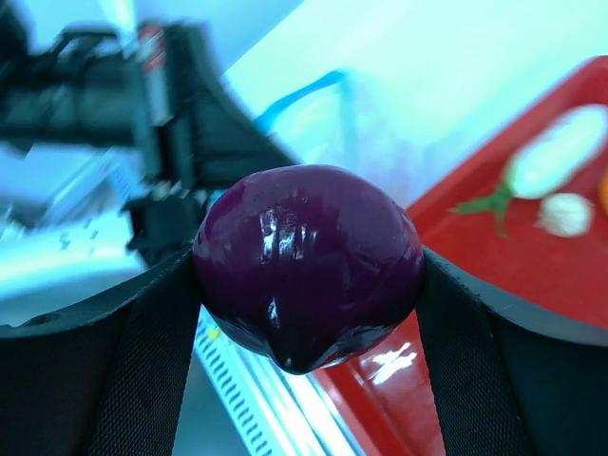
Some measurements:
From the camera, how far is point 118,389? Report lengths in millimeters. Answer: It's roughly 77 millimeters from the lens.
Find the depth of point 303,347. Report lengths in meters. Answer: It's about 0.106 meters away.
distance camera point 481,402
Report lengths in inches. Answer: Maybe 3.3 inches.
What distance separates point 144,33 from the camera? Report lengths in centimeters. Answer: It's about 20.8 centimeters away.
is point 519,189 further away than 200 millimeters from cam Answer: Yes.
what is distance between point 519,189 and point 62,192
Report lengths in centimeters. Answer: roughly 74.8 centimeters
